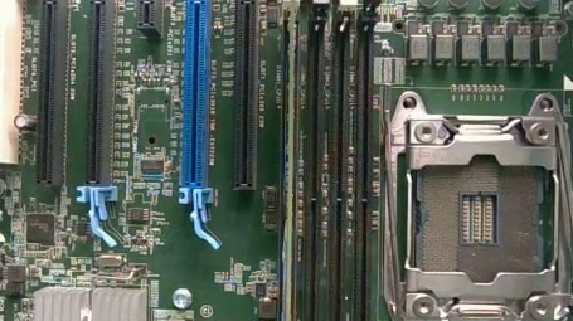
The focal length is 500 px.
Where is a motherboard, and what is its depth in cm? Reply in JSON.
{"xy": [260, 115], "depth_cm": 21.2}
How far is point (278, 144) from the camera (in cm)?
21.1
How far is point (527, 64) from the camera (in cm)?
20.8
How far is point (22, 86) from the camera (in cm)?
21.5
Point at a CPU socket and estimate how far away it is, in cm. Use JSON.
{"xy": [477, 243], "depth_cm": 20.4}
